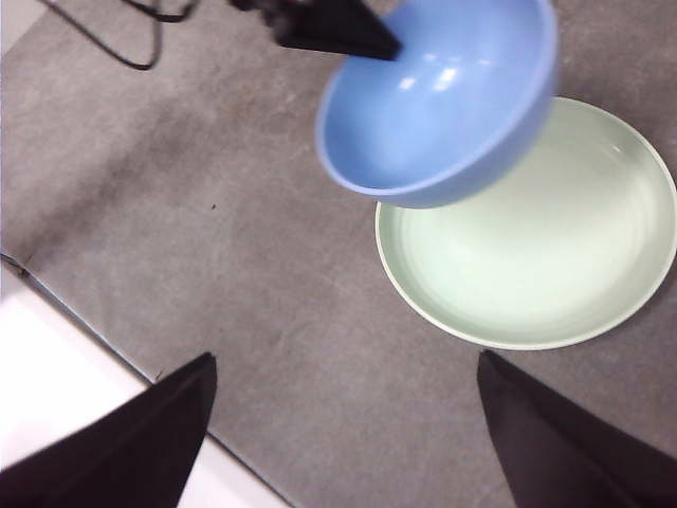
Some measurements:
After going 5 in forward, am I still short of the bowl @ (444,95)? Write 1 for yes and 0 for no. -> 1
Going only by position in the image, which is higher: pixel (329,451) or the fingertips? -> In the image, the fingertips appear higher than pixel (329,451).
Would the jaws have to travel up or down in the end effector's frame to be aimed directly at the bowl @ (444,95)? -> Move the gripper up.
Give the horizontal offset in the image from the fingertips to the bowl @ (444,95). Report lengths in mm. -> 58 mm to the right, roughly.
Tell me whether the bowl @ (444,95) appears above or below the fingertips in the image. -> The bowl @ (444,95) appears above the fingertips in the image.
